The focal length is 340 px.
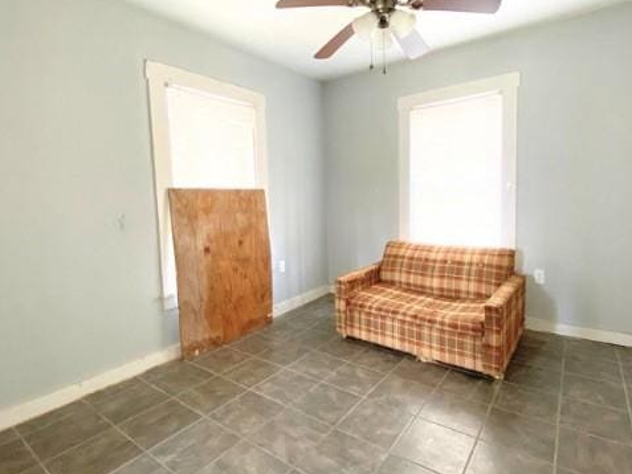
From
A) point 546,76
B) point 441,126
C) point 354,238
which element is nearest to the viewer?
point 546,76

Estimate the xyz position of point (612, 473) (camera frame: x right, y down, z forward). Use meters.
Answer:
(1.27, 1.01, 1.41)

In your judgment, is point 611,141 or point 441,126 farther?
point 441,126

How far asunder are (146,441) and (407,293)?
205cm

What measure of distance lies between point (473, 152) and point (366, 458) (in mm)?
2551

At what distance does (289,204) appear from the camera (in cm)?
365

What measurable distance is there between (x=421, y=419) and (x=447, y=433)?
0.51 feet

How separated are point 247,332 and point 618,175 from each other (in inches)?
128

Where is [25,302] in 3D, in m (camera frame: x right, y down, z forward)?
(-1.65, 0.37, 2.07)

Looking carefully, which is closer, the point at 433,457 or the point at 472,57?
the point at 433,457

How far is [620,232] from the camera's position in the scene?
93.3 inches

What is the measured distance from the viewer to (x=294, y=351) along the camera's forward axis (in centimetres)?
276

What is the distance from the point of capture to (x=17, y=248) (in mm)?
2021

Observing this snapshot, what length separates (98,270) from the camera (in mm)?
2343

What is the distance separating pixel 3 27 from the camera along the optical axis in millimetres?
1907

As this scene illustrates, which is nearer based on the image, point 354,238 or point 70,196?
point 70,196

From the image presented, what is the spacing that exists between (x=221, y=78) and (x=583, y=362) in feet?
11.7

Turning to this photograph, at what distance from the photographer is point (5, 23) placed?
6.28 ft

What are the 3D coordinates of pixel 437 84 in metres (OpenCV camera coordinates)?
(1.17, -1.46, 3.05)

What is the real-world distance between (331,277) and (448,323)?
206 cm

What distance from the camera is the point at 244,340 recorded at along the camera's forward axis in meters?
3.00

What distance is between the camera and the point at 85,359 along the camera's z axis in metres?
2.32

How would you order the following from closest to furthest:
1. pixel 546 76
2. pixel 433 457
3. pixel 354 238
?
pixel 433 457
pixel 546 76
pixel 354 238
